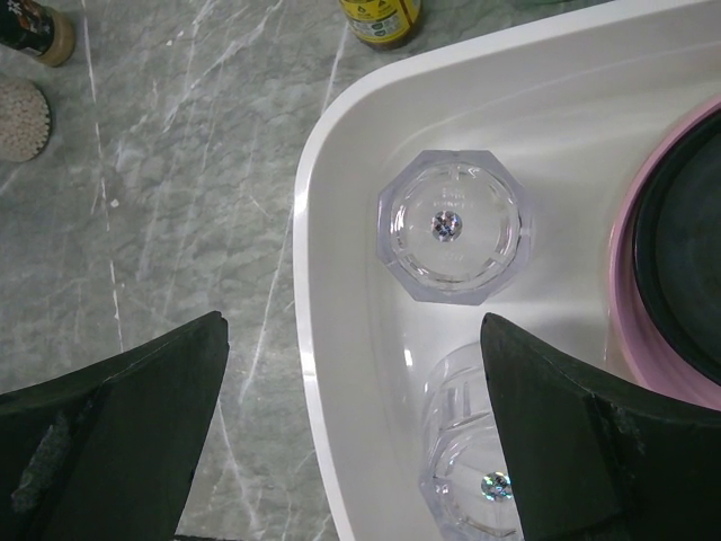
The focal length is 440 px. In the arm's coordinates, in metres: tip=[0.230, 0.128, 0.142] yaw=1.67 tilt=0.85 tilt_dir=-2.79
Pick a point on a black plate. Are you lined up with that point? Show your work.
Black plate: pixel (677, 228)
Where the gripper would land, going straight down: (419, 286)
Error right in the picture ~ 0.128 m
Error up in the picture ~ 0.034 m
Picture right, in the arm's axes = (cos(yaw), sin(yaw)) = (cos(1.67), sin(1.67)) = (-0.099, 0.995)
Picture up, in the arm's axes = (-sin(yaw), cos(yaw)) = (-0.995, -0.099)
Move = error right * picture right + error up * picture up = 0.128 * (-0.099, 0.995) + 0.034 * (-0.995, -0.099) = (-0.047, 0.124) m
Goal = tip + move = (0.230, 0.128) + (-0.047, 0.124) = (0.183, 0.252) m
Length of the move = sqrt((-0.047)**2 + 0.124**2) = 0.133 m
Lined up (within 0.02 m)? 0.133 >= 0.02, so no
